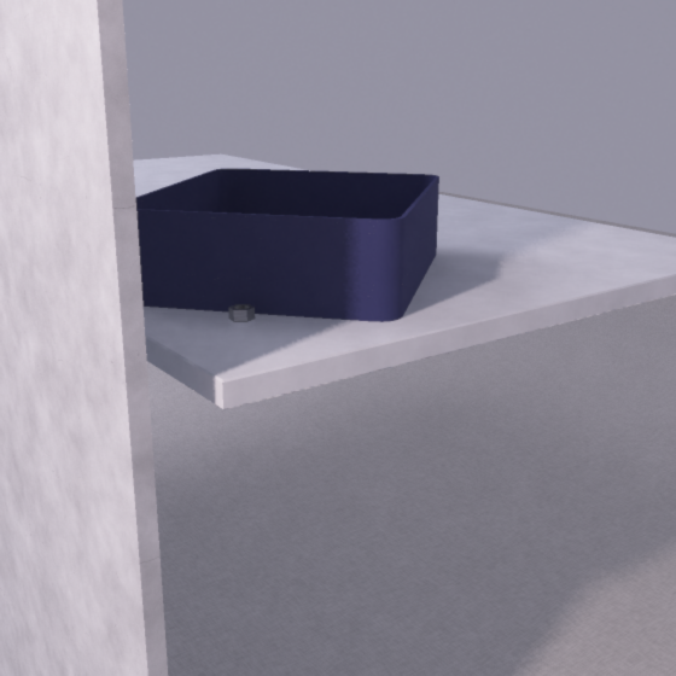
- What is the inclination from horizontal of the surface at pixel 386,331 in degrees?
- 0 degrees
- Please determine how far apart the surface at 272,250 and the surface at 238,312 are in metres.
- 0.079m
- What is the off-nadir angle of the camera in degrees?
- 72 degrees
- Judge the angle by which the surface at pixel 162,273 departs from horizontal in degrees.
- 90 degrees
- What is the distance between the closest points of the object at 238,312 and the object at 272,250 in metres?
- 0.008m
